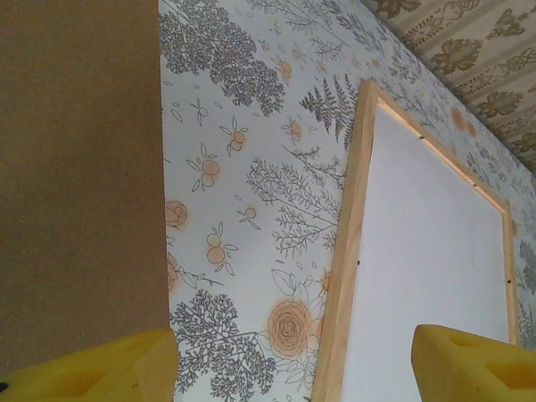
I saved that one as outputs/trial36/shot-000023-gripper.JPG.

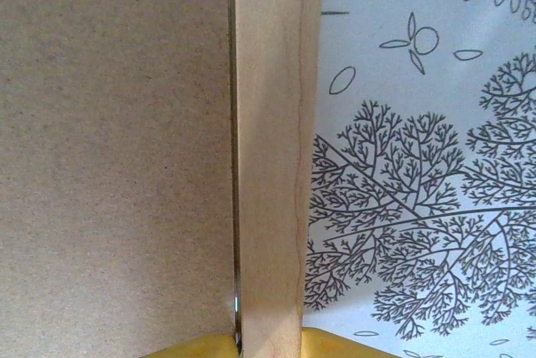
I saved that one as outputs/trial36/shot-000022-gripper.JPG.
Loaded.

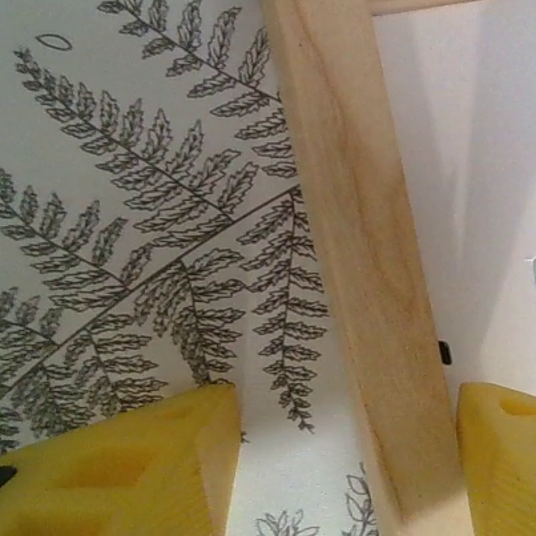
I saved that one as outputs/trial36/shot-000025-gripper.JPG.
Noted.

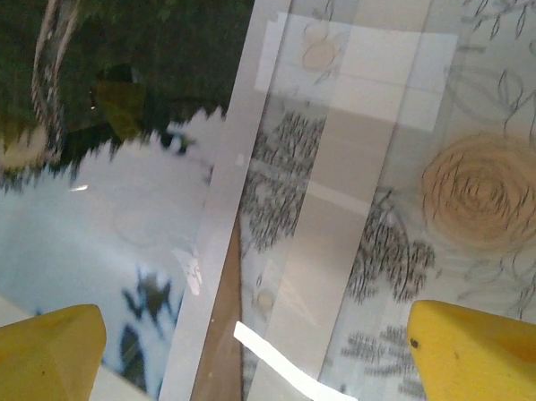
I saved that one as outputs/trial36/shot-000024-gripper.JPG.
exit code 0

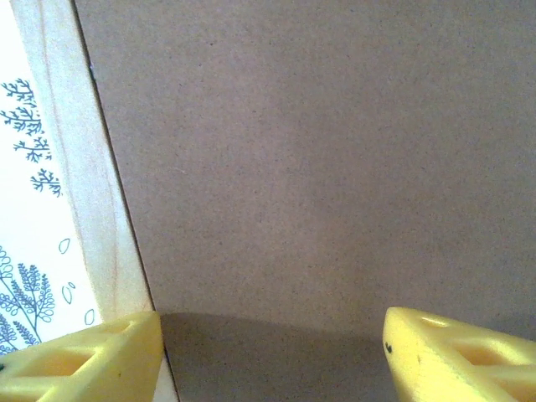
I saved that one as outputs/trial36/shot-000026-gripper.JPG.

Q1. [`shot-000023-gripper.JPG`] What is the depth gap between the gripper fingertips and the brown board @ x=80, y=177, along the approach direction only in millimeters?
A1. 109

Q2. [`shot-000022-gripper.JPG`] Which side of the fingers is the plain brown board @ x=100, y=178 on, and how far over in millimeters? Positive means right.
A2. -36

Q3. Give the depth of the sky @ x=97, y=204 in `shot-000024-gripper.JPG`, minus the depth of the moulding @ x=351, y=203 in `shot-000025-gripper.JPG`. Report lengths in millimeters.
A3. 101

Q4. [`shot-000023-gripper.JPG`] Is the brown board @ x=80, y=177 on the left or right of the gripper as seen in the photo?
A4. left

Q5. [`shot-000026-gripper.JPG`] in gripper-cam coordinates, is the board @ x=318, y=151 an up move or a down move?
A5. up

